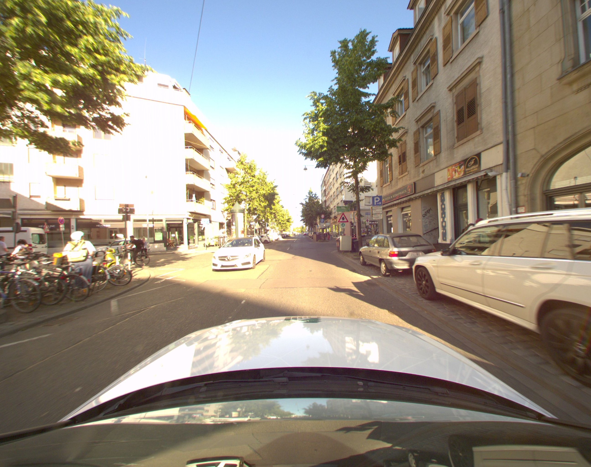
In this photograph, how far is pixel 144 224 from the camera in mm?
22386

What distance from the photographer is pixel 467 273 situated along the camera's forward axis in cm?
352

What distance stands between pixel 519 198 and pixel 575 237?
21.6ft

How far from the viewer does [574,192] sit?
591 cm

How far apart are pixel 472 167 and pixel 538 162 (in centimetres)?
229

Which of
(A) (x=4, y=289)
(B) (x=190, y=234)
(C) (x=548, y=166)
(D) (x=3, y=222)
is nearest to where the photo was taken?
(A) (x=4, y=289)

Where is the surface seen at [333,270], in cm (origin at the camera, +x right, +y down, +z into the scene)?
(138, 155, 912)

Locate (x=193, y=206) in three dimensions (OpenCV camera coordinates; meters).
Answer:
(-11.47, -2.68, 23.86)

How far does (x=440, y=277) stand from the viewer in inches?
168

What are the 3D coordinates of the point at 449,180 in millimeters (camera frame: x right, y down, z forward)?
(6836, -2323, 10076)

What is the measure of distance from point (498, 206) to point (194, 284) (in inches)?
419

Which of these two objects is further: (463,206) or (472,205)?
(463,206)

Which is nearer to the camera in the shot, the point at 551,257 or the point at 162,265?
the point at 551,257

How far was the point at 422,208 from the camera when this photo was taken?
12629 millimetres

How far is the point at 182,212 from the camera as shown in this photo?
23.7 m

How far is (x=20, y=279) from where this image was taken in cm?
487

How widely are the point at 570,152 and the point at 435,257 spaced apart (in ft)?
17.5

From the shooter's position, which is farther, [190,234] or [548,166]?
[190,234]

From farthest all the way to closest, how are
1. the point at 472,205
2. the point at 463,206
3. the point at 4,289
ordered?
the point at 463,206, the point at 472,205, the point at 4,289

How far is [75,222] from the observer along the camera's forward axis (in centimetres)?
2029

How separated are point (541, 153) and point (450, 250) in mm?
5453

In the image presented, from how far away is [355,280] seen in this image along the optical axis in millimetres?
7095

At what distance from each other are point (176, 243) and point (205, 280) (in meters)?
24.6
